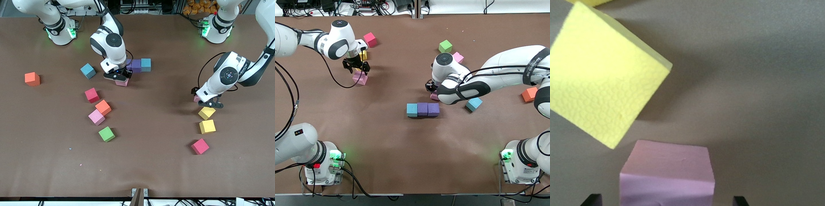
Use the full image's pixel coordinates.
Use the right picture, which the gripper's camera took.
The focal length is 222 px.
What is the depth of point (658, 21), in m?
0.170
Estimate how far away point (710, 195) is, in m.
0.147
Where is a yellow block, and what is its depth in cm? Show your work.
Pixel: (597, 78)
Edge pixels: (552, 44), (644, 104)
Span in the image = sqrt((644 - 552)^2 + (104 - 44)^2) = 110 px
True span ≈ 5.8 cm
Depth = focal length * true span / span in the image = 222 * 5.8 / 110 = 11.7 cm
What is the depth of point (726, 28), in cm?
17.2
